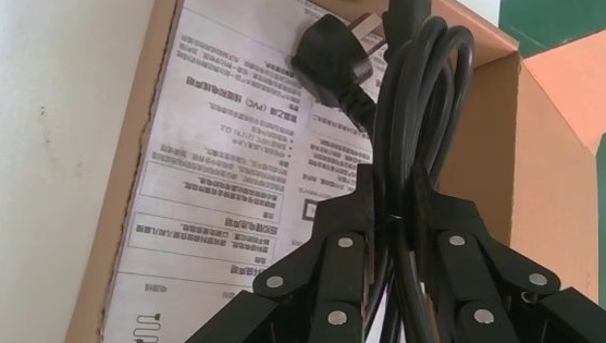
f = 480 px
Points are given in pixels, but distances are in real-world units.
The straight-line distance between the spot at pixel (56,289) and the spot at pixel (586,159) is 13 in.
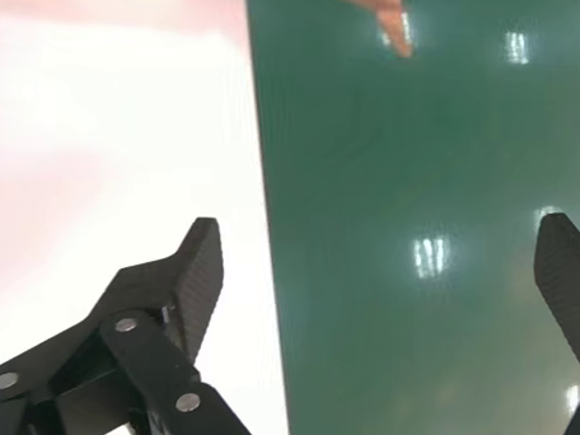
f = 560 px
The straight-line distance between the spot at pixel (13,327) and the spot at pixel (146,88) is 6 in.
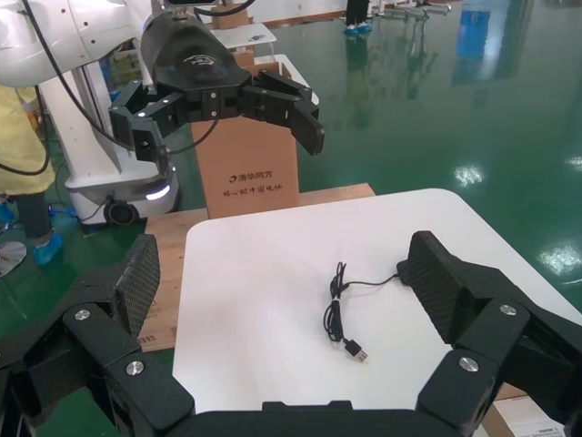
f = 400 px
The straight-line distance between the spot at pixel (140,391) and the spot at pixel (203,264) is 24 in.
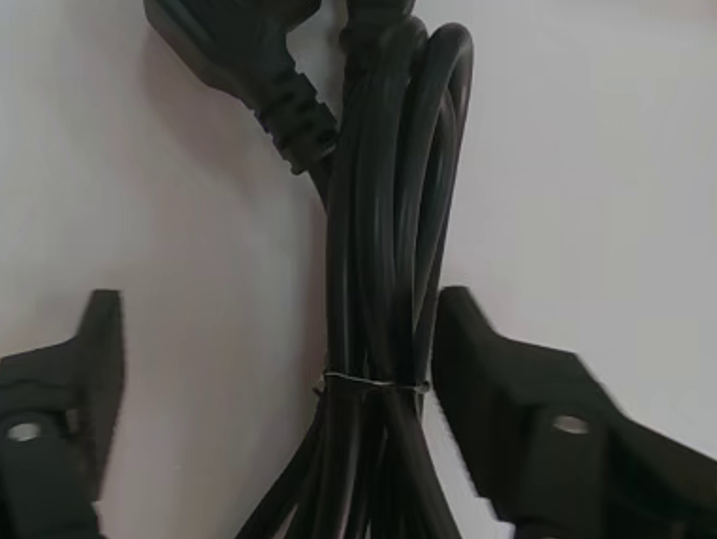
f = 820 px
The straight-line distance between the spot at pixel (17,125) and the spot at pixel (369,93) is 3 in.
